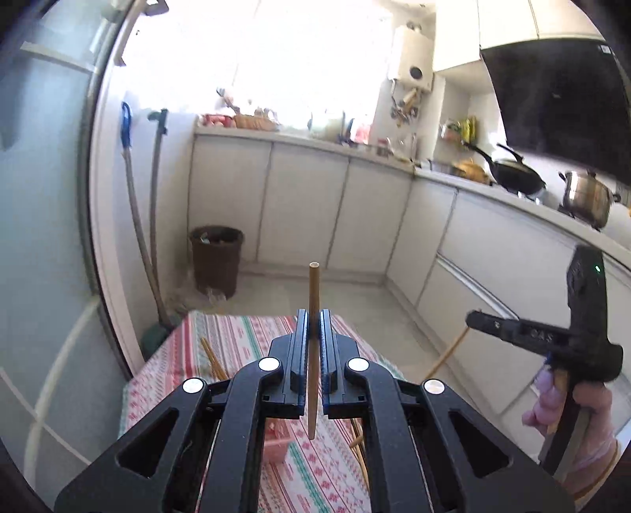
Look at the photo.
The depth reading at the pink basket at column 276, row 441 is 0.25 metres.
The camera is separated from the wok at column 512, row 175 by 0.77 metres.
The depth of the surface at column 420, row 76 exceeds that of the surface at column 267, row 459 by 1.06 metres.
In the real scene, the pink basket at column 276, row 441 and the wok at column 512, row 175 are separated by 1.24 metres, point to point.
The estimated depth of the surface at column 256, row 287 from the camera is 1.24 metres.
